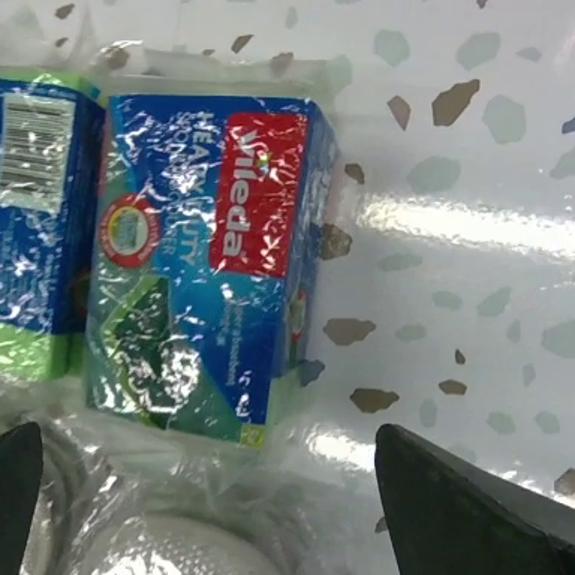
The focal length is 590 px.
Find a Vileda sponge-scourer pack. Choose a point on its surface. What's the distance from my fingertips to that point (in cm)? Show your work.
Where the fingertips would meet: pixel (207, 439), depth ~ 14.9 cm
Vileda sponge-scourer pack: pixel (216, 180), depth ~ 19.3 cm
Forward = object depth - fingertip depth = 19.3 - 14.9 = 4.4 cm
Right of the fingertips ~ 0.3 cm
Down from the fingertips ~ -8.0 cm
Straight-line distance = sqrt(forward**2 + right**2 + down**2) = sqrt(4.4**2 + 0.3**2 + (-8.0)**2) = 9.1 cm
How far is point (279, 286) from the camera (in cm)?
19.1
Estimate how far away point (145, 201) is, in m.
0.203
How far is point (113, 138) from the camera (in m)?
0.206
